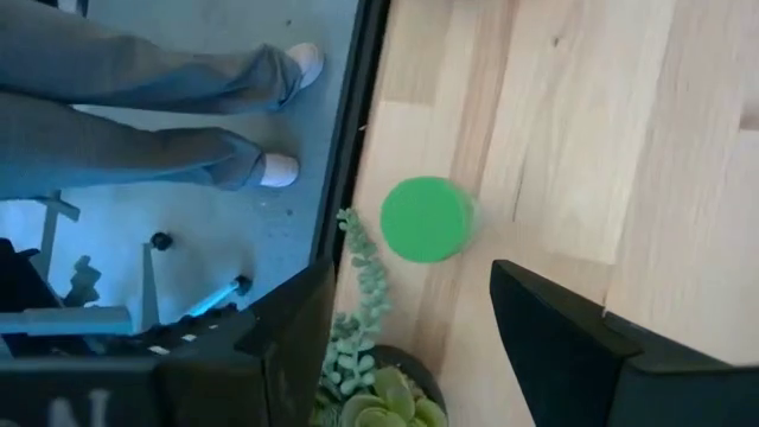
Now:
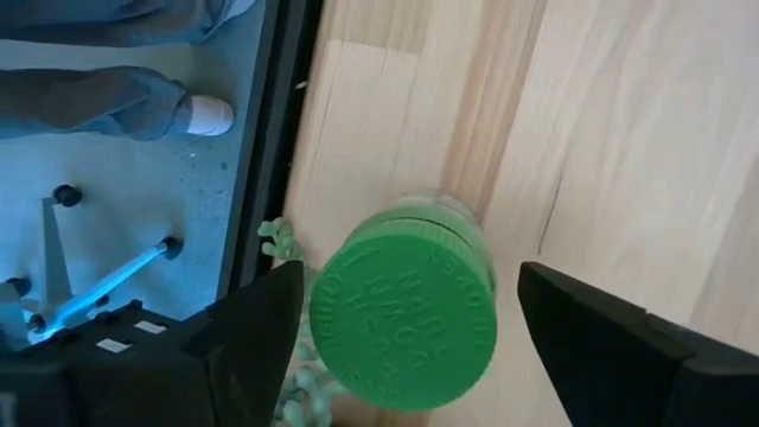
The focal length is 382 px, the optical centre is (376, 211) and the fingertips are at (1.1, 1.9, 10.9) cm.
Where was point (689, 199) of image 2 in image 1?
[603, 180]
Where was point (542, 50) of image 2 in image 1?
[504, 99]
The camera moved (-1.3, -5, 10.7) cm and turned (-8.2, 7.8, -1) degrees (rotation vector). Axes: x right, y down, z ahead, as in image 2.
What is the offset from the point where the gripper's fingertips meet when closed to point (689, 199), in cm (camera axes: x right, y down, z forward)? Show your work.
Match in image 1: (603, 180)
Lens distortion: small
With the camera's turn undone = (603, 180) rotated by (8.2, -7.8, 1) degrees = (542, 131)
Shift in x = 542 - 689 = -147 px
Pixels from centre = 542 - 376 = 166 px
Depth = (focal length × move right - pixels from centre × move ahead) / shift = (382 × (-1.3) - 166 × 10.7) / (-147) = (-496.6 - 1776.2) / (-147) = -2272.8 / (-147) = 15.5 cm
Right of the camera ≈ 12.9 cm
Down from the camera ≈ -0.5 cm
From the fingertips = (right, down, depth) - fingertips = (12.9, -0.5, 15.5) - (1.1, 1.9, 10.9) = (11.8, -2.4, 4.6) cm
Would closing now pinch that exact spot? no
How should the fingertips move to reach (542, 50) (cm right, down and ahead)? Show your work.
Match in image 1: (504, 99)
Lens distortion: small
With the camera's turn undone = (504, 99) rotated by (8.2, -7.8, 1) degrees = (456, 44)
Shift in x = 456 - 542 = -86 px
Pixels from centre = 456 - 376 = 80 px
Depth = (focal length × move right - pixels from centre × move ahead) / shift = (382 × (-1.3) - 80 × 10.7) / (-86) = (-496.6 - 856) / (-86) = -1352.6 / (-86) = 15.7 cm
Right of the camera = (x - centre x) × depth / focal length = (542 - 376) × 15.7 / 382 = 6.8 cm
Down from the camera = (y - centre y) × depth / focal length = (50 - 211) × 15.7 / 382 = -6.6 cm
From the fingertips = (right, down, depth) - fingertips = (6.8, -6.6, 15.7) - (1.1, 1.9, 10.9) = (5.7, -8.5, 4.8) cm
Would closing now pinch that exact spot? no
